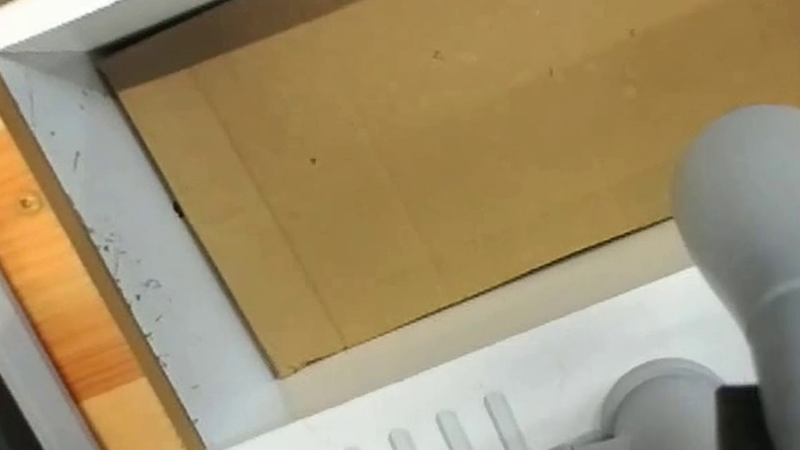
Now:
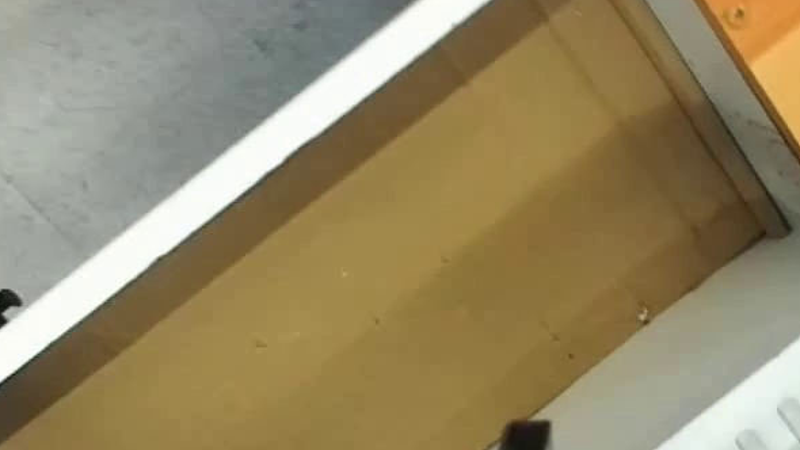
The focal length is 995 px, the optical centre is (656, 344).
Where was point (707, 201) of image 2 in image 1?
out of view
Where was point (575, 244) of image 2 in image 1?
[759, 58]
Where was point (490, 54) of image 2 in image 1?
out of view
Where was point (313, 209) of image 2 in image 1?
out of view
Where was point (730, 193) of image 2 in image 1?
out of view
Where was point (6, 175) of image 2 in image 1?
out of view
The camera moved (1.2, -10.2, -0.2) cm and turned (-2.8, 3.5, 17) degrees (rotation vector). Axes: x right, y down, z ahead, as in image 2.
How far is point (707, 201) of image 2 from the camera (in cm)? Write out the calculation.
Match in image 1: out of view, so can't triangulate
Depth by eye ≈ 41.9 cm
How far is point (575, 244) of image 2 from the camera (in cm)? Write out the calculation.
Match in image 1: (759, 58)
Lens distortion: small
Corrected for the turn = (759, 58) rotated by (2.8, -3.5, -17) degrees = (603, -3)
Disparity in y = -3 − 244 = -247 px
Pixels from centre = -3 − 344 = -347 px
Depth = (focal length × move down − pixels from centre × move ahead) / disparity = (995 × (-10.2) − (-347) × (-0.2)) / (-247) = (-10149 − 69.4) / (-247) = -10218.4 / (-247) = 41.4 cm
